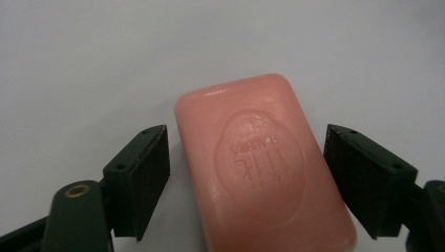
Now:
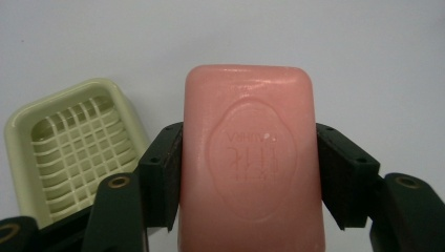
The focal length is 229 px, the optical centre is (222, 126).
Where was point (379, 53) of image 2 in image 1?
[269, 36]
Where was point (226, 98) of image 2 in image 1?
moved
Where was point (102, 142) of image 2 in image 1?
out of view
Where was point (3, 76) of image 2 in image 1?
out of view
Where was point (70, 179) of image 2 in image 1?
out of view
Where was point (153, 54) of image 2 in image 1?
out of view
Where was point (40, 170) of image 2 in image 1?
out of view
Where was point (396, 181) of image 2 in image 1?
on the gripper
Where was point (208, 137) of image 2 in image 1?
moved
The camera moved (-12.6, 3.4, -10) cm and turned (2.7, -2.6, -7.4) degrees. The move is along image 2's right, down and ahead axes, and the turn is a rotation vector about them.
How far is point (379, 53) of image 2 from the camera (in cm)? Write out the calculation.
Match in image 1: (269, 36)
Lens distortion: small
Without the rotation = (269, 36) rotated by (-2.7, 2.6, 7.4) degrees = (290, 55)
Disparity in x = 290 - 379 = -89 px
Pixels from centre = 290 - 222 = 68 px
Depth = (focal length * move right - pixels from centre * move ahead) / disparity = (229 * (-12.6) - 68 * (-10)) / (-89) = (-2885.4 - (-680)) / (-89) = -2205.4 / (-89) = 24.8 cm
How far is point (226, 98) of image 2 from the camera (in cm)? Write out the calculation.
Match in image 1: it moved, so can't triangulate
Depth by eye ≈ 8.3 cm
